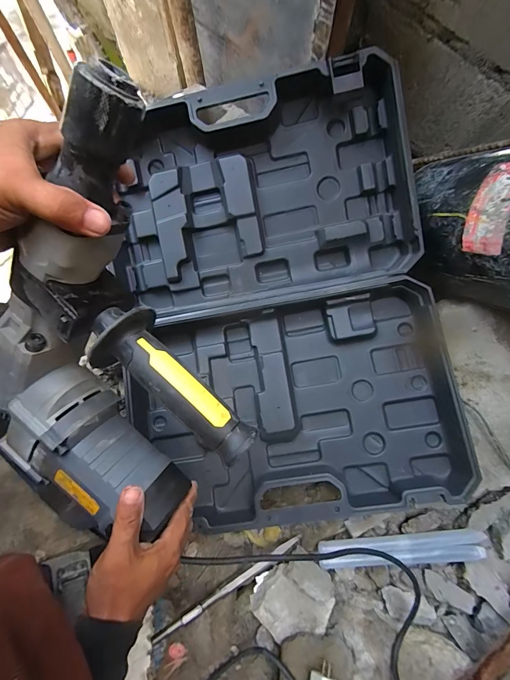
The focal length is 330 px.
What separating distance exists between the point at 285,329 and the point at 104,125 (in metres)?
0.450

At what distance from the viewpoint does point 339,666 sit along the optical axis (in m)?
0.508

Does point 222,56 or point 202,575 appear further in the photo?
point 222,56

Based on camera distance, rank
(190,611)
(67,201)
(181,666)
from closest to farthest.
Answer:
(67,201)
(190,611)
(181,666)

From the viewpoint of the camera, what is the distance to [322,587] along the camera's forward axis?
0.551m

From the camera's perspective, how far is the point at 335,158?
1.939 ft

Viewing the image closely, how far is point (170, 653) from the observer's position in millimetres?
548

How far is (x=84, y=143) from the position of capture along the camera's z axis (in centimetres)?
20.7

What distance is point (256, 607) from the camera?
558 mm

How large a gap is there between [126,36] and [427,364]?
127.6 centimetres

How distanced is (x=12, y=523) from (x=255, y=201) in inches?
24.80

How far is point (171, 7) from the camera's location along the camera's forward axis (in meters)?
0.677

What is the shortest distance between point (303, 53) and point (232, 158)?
275mm

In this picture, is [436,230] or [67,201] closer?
[67,201]

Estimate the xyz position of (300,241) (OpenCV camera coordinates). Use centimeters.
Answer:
(8.3, -18.1, 60.5)

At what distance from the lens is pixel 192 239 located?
605mm

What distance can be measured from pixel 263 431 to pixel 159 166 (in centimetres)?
52.3

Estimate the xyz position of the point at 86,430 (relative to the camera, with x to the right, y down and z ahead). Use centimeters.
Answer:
(-16.8, 9.1, 32.9)

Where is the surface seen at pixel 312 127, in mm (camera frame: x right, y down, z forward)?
(103, -380, 588)

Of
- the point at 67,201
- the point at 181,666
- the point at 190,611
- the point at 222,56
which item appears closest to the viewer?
the point at 67,201

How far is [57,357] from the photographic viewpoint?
1.042 feet

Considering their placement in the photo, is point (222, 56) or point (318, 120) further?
point (222, 56)

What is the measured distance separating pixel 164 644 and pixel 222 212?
75.3 centimetres
